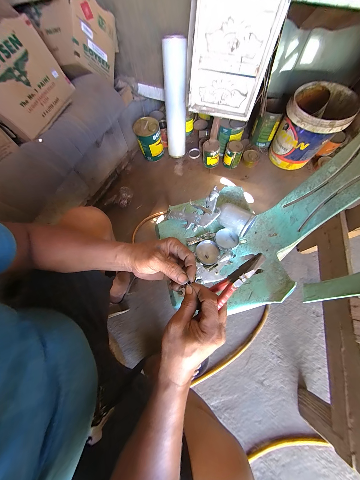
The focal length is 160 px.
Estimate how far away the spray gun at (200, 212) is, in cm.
49.9
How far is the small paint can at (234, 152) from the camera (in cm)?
100.6
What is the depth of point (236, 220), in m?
0.45
